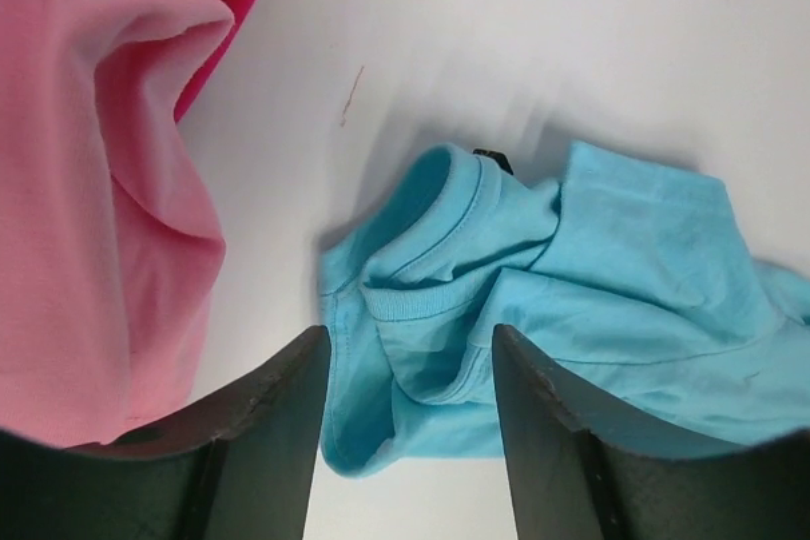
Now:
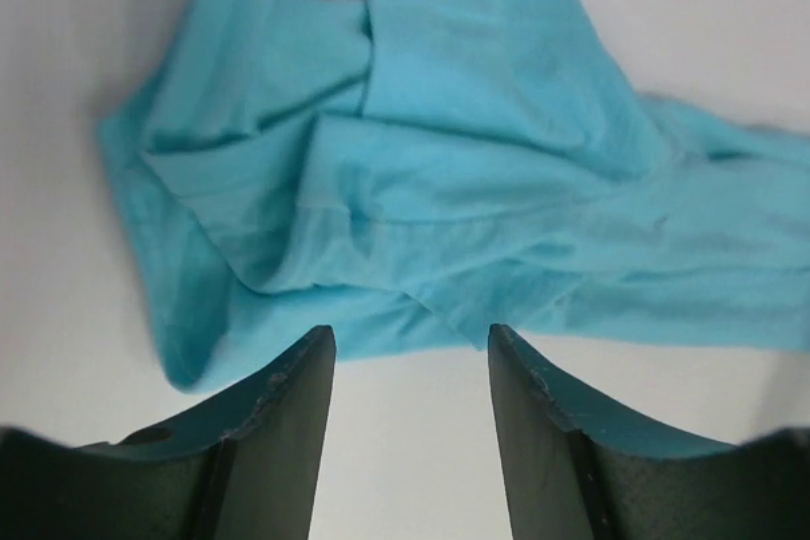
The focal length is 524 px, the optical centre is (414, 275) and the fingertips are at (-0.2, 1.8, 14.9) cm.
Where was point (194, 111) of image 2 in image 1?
[412, 261]
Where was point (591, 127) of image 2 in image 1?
[712, 294]
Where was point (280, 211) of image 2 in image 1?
[449, 338]
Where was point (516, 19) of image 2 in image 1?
[669, 198]
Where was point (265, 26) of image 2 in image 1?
[491, 210]
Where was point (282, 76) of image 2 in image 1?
[485, 240]
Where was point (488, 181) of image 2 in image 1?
[618, 331]
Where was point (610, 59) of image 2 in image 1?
[742, 242]
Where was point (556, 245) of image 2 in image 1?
[666, 394]
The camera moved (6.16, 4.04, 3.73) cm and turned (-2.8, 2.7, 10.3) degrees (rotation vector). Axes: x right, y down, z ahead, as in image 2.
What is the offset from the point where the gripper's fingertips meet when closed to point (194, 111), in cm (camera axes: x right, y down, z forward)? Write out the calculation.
In image 1: (412, 261)
Lens distortion: small
Without the rotation = (412, 261) rotated by (2.8, -2.7, -10.3) degrees = (383, 238)
Parallax in x = 383 - 194 = 189 px
Pixels from centre = 383 - 414 = -31 px
Depth = (focal length * move right - pixels from centre * move ahead) / parallax = (524 * 6.16 - (-31) * 3.73) / 189 = (3227.84 - (-115.63)) / 189 = 3343.47 / 189 = 17.7 cm
Right of the camera = (x - centre x) * depth / focal length = (194 - 414) * 17.7 / 524 = -7.4 cm
Down from the camera = (y - centre y) * depth / focal length = (111 - 275) * 17.7 / 524 = -5.5 cm
From the fingertips = (right, down, depth) - fingertips = (-7.4, -5.5, 17.7) - (-0.2, 1.8, 14.9) = (-7.2, -7.3, 2.8) cm
If I closed now, would that point be between the fingertips? no
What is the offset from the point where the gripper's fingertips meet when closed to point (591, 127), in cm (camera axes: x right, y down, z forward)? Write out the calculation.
In image 1: (712, 294)
Lens distortion: small
Without the rotation = (712, 294) rotated by (2.8, -2.7, -10.3) degrees = (677, 218)
Parallax in y = 218 - 127 = 91 px
Pixels from centre = 218 - 275 = -57 px
Depth = (focal length * move down - pixels from centre * move ahead) / parallax = (524 * 4.04 - (-57) * 3.73) / 91 = (2116.96 - (-212.61)) / 91 = 2329.57 / 91 = 25.6 cm
Right of the camera = (x - centre x) * depth / focal length = (591 - 414) * 25.6 / 524 = 8.6 cm
Down from the camera = (y - centre y) * depth / focal length = (127 - 275) * 25.6 / 524 = -7.2 cm
From the fingertips = (right, down, depth) - fingertips = (8.6, -7.2, 25.6) - (-0.2, 1.8, 14.9) = (8.8, -9.0, 10.7) cm
If I closed now, would that point be between the fingertips? no
